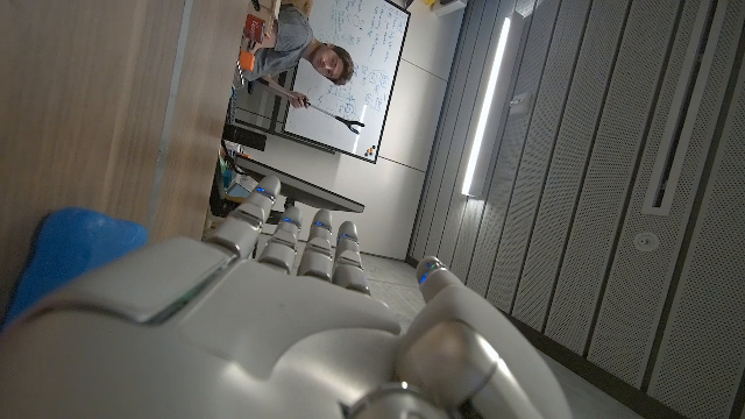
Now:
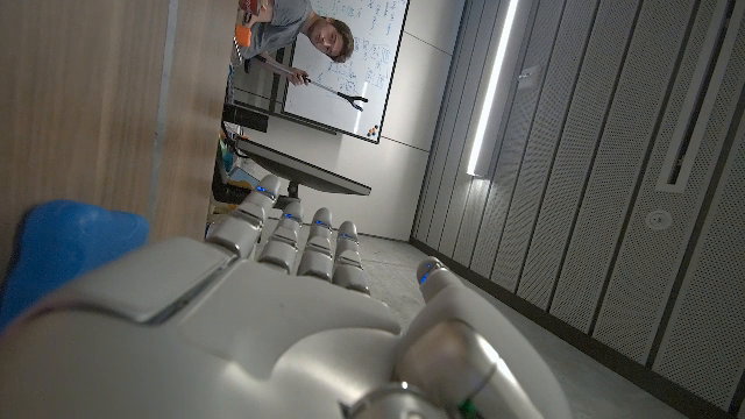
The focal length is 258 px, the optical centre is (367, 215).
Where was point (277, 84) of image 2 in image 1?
[278, 105]
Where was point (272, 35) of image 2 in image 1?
[275, 60]
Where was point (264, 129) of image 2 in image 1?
[262, 148]
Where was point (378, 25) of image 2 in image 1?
[377, 52]
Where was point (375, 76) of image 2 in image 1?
[373, 99]
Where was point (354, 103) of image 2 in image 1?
[351, 126]
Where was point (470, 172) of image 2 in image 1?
[465, 193]
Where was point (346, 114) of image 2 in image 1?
[344, 135]
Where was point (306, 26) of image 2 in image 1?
[308, 51]
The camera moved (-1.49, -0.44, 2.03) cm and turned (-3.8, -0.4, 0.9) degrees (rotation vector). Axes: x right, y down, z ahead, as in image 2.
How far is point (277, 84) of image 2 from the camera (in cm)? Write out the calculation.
In image 1: (278, 105)
Lens distortion: small, but non-square pixels can throw off triangulation
Depth by eye ≈ 186.9 cm
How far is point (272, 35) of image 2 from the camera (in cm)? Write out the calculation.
In image 1: (275, 60)
Lens distortion: small, but non-square pixels can throw off triangulation
Depth by eye ≈ 128.8 cm
